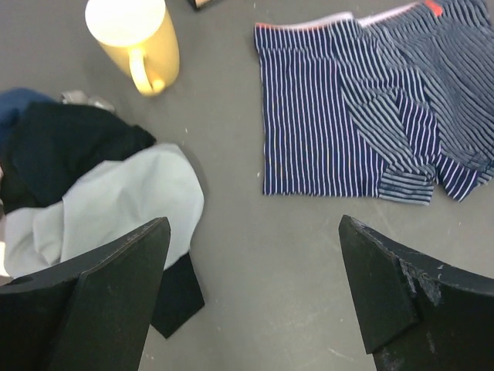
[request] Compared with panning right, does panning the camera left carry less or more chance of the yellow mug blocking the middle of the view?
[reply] more
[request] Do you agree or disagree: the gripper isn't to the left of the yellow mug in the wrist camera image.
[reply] agree
